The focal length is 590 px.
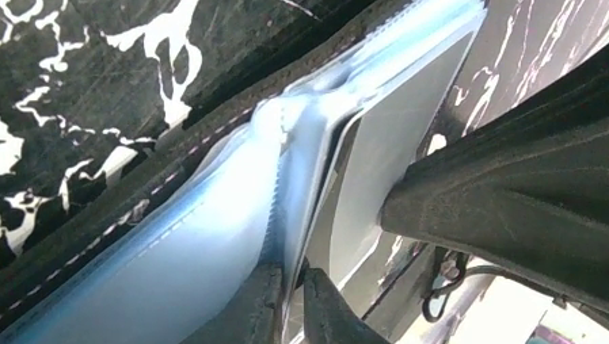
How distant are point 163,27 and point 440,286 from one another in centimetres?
36.4

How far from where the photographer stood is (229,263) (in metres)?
0.127

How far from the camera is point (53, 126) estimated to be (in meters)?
0.073

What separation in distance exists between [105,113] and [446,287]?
0.337m

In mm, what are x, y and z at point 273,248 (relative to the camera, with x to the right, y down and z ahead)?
(-7, 18, 138)

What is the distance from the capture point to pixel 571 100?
151mm

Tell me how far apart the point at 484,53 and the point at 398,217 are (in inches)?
3.07

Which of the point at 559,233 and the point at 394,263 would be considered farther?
the point at 394,263

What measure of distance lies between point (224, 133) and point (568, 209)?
0.337 feet

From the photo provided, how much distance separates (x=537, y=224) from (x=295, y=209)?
0.075 m

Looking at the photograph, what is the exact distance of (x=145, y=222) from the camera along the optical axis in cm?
9.6

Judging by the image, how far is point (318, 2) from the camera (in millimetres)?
108

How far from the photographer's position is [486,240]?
0.174 m

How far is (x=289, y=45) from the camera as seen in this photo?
0.107 meters

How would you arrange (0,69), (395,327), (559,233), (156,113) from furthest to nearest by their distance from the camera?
(395,327) > (559,233) > (156,113) > (0,69)

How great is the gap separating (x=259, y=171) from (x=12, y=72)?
0.192ft

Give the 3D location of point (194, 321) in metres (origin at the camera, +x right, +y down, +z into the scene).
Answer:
(-0.024, 0.033, 0.128)

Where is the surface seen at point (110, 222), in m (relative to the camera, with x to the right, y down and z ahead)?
(-0.029, 0.008, 0.088)

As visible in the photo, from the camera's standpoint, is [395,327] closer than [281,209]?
No

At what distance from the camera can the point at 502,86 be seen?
0.880ft

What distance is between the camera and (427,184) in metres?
0.169

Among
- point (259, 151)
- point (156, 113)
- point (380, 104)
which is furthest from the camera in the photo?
point (380, 104)

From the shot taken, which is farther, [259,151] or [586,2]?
[586,2]
